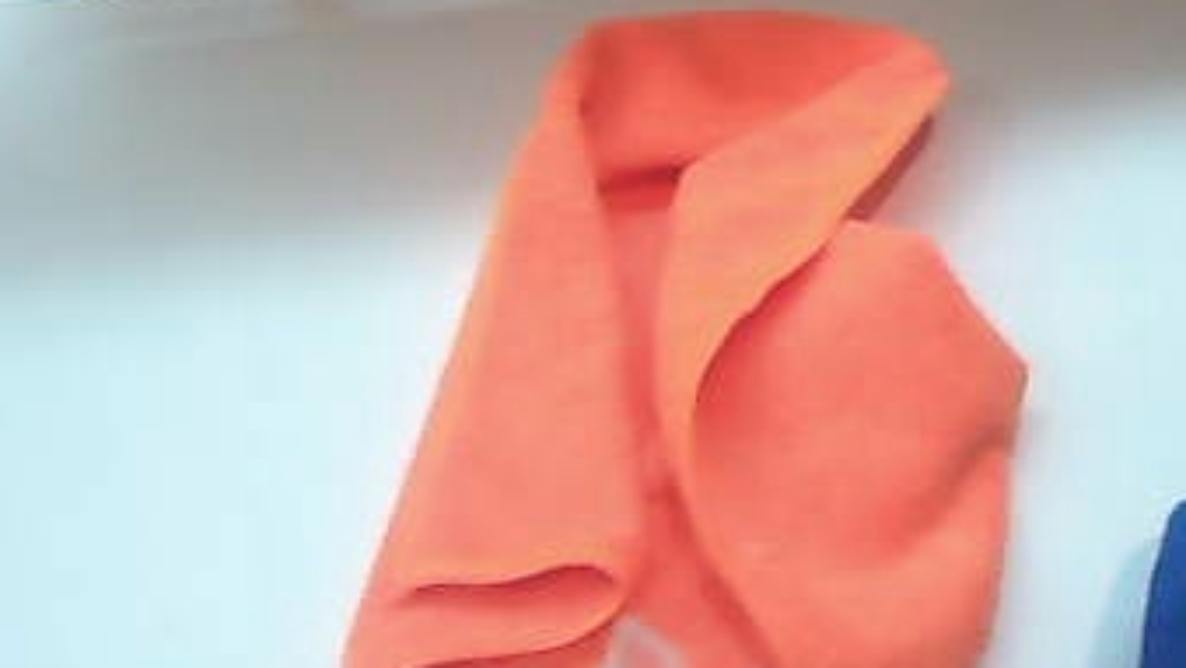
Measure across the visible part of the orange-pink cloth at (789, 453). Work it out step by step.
Real size ≈ 14.8 cm
Opposite edges: (435, 395), (1008, 490)
Size in pixels = sqrt((1008 - 435)^2 + (490 - 395)^2) = 581 px
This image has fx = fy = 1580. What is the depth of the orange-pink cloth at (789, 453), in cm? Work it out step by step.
Depth = focal length * real size / size in pixels = 1580 * 14.8 / 581 = 40.2 cm
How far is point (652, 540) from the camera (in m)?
0.38
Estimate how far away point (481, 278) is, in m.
0.44
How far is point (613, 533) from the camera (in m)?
0.36
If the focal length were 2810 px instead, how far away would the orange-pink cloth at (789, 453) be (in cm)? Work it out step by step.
Depth = focal length * real size / size in pixels = 2810 * 14.8 / 581 = 71.6 cm
